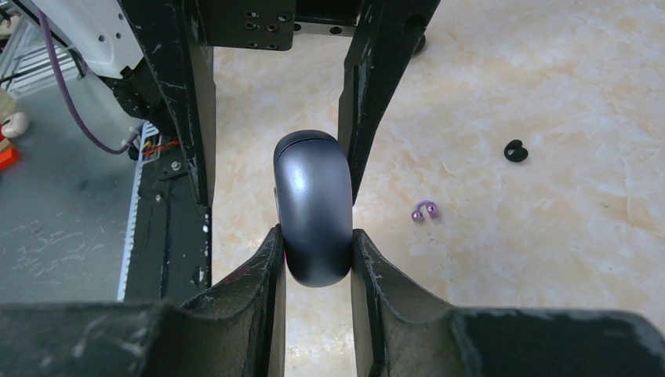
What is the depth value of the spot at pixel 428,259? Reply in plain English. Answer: 35.8 cm, roughly.
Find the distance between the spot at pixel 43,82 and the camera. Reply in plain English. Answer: Looks like 74.1 cm.
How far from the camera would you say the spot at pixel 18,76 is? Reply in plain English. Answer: Looks like 78.0 cm.
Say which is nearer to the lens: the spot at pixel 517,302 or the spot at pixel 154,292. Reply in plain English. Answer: It looks like the spot at pixel 517,302 is nearer.
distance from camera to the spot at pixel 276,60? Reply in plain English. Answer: I'd say 57.5 cm.
